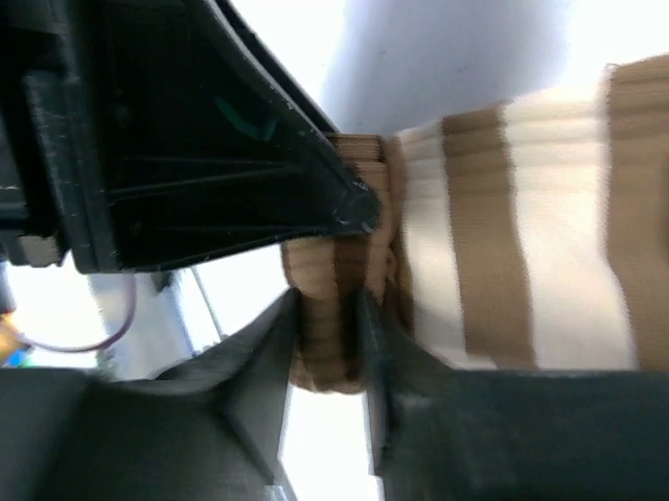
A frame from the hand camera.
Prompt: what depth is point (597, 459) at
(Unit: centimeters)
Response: 3.0 cm, roughly.

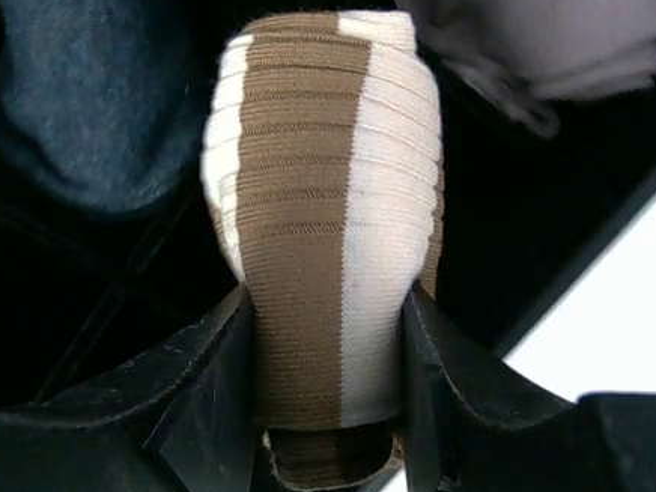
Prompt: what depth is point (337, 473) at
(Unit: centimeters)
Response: 12.1 cm, roughly.

